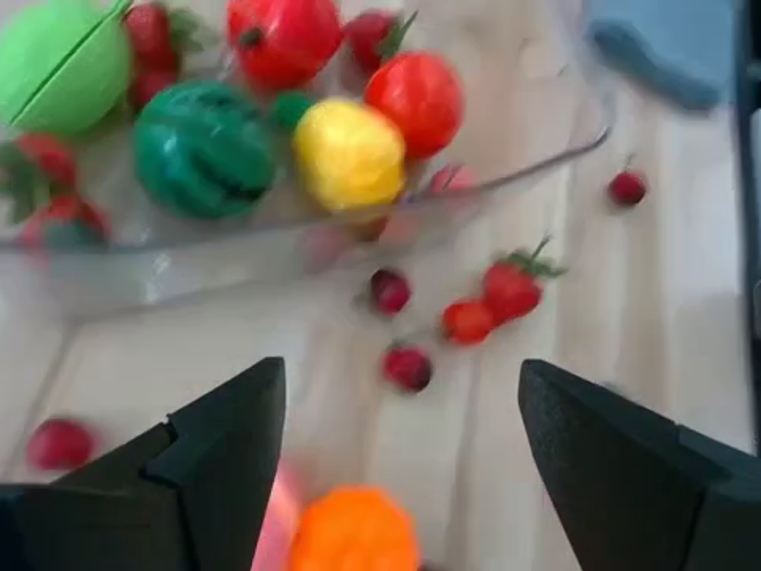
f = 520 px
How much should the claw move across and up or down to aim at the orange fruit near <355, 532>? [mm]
left by 11 mm and down by 95 mm
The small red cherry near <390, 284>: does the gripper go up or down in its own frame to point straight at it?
down
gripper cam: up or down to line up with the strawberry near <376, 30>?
up
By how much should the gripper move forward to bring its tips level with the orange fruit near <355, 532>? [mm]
53 mm
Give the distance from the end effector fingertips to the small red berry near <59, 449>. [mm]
151 mm
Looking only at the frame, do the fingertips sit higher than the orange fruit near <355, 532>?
yes
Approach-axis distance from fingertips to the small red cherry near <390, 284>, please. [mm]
143 mm
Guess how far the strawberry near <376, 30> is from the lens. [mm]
283 mm
